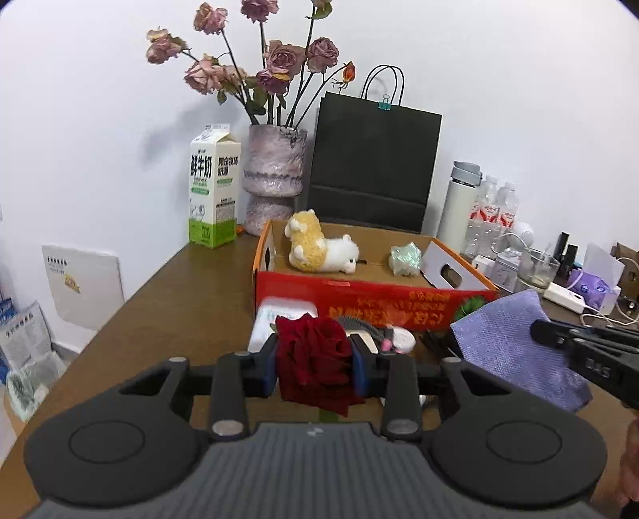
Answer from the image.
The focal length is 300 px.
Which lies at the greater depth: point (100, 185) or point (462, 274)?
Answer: Point (100, 185)
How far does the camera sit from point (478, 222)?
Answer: Around 0.673 m
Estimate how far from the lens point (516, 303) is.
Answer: Around 0.234 m
